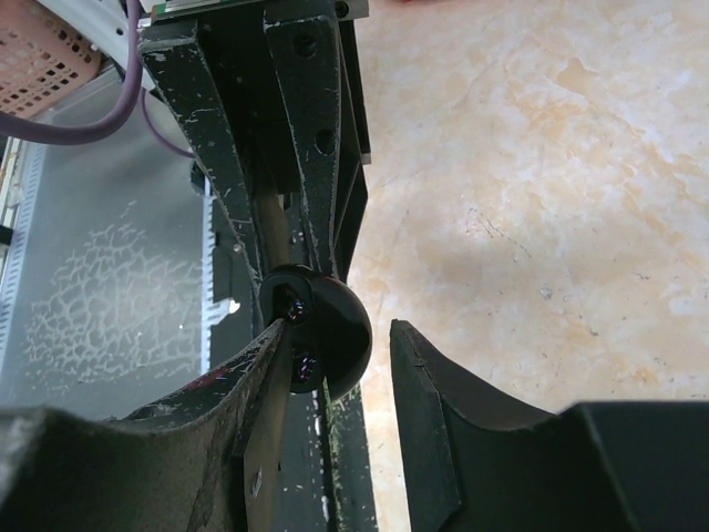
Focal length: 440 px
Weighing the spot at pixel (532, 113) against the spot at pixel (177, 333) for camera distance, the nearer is the spot at pixel (532, 113).
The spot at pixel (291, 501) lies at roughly three hundred sixty-one millimetres from the camera.
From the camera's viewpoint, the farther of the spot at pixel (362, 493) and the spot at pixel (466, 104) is the spot at pixel (466, 104).
